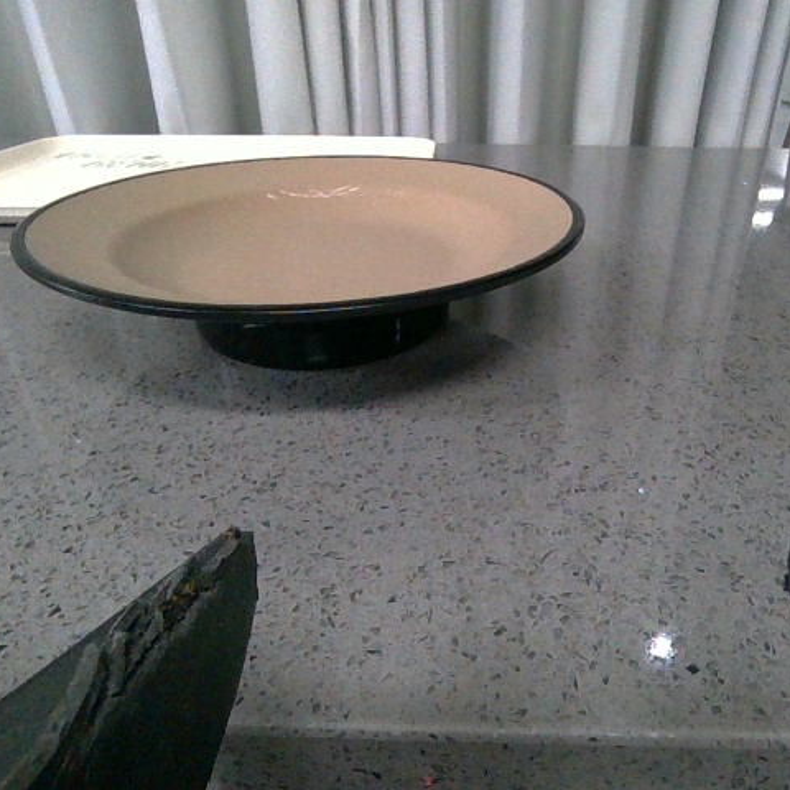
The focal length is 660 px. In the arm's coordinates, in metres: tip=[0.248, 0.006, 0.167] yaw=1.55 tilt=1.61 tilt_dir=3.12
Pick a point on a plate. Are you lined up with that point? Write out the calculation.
Plate: at (298, 229)
Going straight down, the gripper lands at: (503, 750)
Offset right in the picture ≈ -0.089 m
Offset up in the picture ≈ 0.263 m
Picture right, in the arm's axes = (cos(yaw), sin(yaw)) = (cos(1.55), sin(1.55)) = (0.021, 1.000)
Picture up, in the arm's axes = (-sin(yaw), cos(yaw)) = (-1.000, 0.021)
Move = offset right * picture right + offset up * picture up = -0.089 * (0.021, 1.000) + 0.263 * (-1.000, 0.021) = (-0.265, -0.083) m
New position = tip + move = (0.248, 0.006) + (-0.265, -0.083) = (-0.017, -0.077) m
Length of the move = sqrt((-0.265)^2 + (-0.083)^2) = 0.278 m
Lined up (within 0.02 m)? 0.278 >= 0.02, so no
